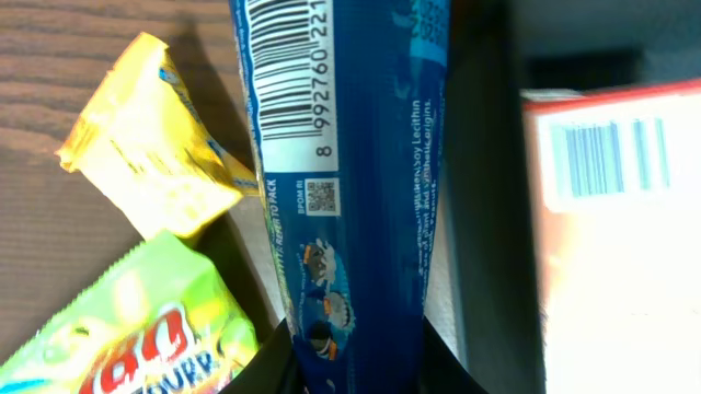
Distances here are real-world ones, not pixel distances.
Query: Work out how far point 100,309 is from point 26,366.
Result: Around 3.9cm
Query: Is the camera closer to point 130,53 than to point 598,193?
Result: No
Query: Quick one: depth of point 256,348?
Result: Around 15.1cm
Query: How far from the camera would you say point 26,366 is?
Result: Around 14.3cm
Query: Please compute the straight-line distance between point 256,348 and point 187,31.
Result: Around 14.1cm
Query: Range to point 100,309?
Result: Around 14.1cm
Query: Which is nearer to the camera, would you say: point 187,31 or point 167,118?
Result: Point 167,118
Query: How far do you reckon point 598,193 is from point 167,118?
Result: Around 14.4cm
